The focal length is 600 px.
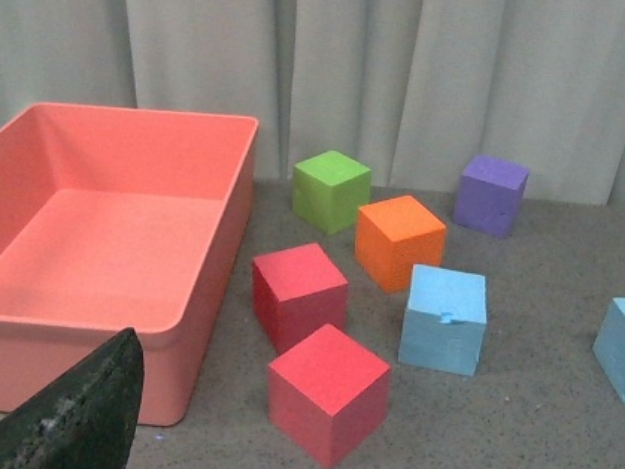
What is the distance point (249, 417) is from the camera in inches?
16.87

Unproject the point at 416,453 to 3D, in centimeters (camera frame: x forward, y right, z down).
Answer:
(40.7, 7.2, 15.1)

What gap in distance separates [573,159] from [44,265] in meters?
0.580

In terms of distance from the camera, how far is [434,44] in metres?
0.617

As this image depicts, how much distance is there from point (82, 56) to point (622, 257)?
0.636 m

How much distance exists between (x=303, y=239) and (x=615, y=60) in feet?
1.234

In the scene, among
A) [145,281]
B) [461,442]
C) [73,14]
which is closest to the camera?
[461,442]

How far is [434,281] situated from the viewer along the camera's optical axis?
1.565 ft

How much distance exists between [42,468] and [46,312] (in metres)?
0.485

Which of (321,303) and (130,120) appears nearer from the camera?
(321,303)

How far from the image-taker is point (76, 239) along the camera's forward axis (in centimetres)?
60.8

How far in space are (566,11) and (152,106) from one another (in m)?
0.468

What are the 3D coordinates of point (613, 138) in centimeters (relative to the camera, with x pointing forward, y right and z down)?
(66.8, 34.4, -11.0)

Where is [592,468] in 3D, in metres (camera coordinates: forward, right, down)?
(0.400, 0.194, 0.161)

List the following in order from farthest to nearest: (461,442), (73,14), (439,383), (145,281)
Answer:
1. (73,14)
2. (145,281)
3. (439,383)
4. (461,442)

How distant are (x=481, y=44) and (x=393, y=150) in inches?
6.33

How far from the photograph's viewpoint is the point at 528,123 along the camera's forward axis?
670 mm

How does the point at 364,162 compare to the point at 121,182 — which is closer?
the point at 121,182

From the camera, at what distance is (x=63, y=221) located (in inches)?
24.92

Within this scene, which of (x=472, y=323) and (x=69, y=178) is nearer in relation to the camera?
(x=472, y=323)

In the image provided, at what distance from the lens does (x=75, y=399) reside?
79mm

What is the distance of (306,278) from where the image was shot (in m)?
0.474

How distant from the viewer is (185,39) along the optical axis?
660 mm
